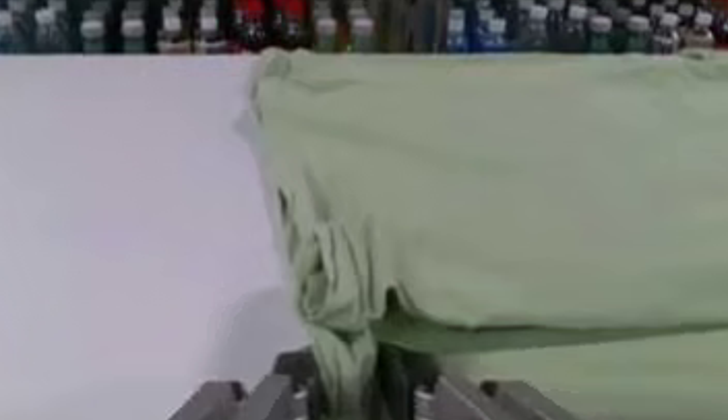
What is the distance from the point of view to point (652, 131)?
1.379 feet

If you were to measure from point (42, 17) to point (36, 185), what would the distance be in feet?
3.31

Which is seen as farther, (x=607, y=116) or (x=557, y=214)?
(x=607, y=116)

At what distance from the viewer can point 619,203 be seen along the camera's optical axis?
35.1 cm

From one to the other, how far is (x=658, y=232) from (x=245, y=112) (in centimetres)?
23.2

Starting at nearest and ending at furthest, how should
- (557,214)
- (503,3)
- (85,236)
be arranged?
(85,236) < (557,214) < (503,3)

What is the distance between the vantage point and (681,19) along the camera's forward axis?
146.2 centimetres

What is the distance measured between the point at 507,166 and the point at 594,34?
1119 mm

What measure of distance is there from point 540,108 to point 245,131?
0.19 m

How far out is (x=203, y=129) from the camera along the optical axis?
378 mm

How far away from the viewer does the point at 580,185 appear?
1.196 feet

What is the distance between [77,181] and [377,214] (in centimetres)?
14.7

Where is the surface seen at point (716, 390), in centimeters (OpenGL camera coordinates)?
(12.0, -6.1, -24.1)

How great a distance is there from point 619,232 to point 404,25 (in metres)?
0.97

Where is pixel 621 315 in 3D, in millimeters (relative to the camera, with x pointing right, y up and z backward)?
(101, -41, -275)

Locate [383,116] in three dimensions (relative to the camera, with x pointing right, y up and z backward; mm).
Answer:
(11, 56, -411)

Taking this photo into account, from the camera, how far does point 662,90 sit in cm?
46.9

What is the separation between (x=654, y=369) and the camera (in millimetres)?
250

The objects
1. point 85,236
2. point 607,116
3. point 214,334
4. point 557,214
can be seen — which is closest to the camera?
point 214,334

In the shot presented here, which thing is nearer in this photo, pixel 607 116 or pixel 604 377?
pixel 604 377

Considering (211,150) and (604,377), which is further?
(211,150)

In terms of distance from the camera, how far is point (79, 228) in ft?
0.96

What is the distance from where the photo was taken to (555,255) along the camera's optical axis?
306 mm
